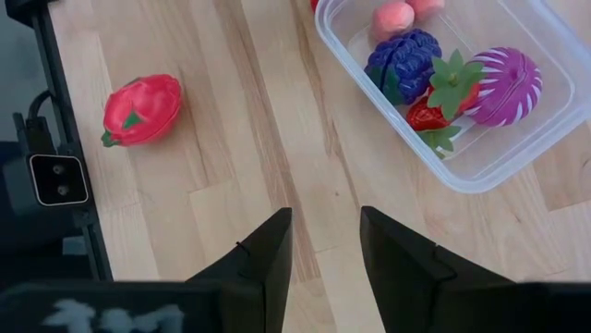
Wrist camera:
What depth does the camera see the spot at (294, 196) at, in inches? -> That's 10.0 inches.
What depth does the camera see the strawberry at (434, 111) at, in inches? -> That's 8.3 inches.
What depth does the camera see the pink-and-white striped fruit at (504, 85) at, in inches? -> That's 7.7 inches.
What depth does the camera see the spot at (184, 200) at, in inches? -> That's 10.4 inches.
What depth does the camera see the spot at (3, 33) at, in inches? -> That's 11.5 inches.
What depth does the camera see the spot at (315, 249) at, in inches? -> That's 9.9 inches.
